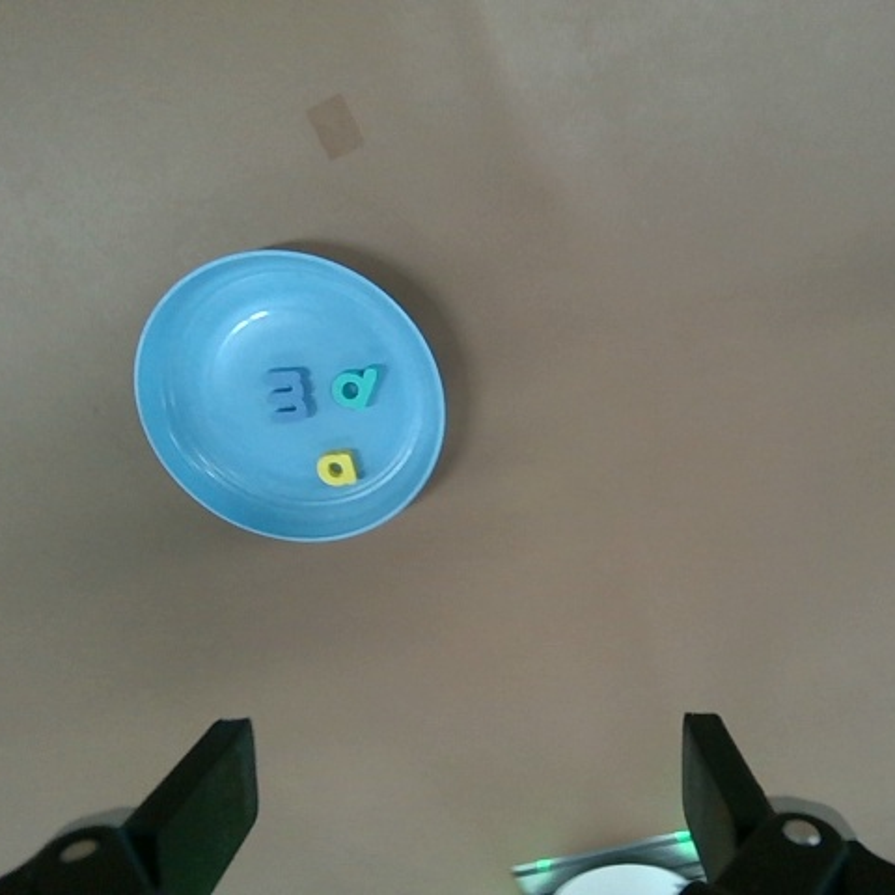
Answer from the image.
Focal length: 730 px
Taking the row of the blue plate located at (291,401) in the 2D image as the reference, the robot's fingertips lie below it.
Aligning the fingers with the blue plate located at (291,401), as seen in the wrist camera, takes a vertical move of 2.8 inches up.
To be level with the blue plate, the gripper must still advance 12.7 inches.
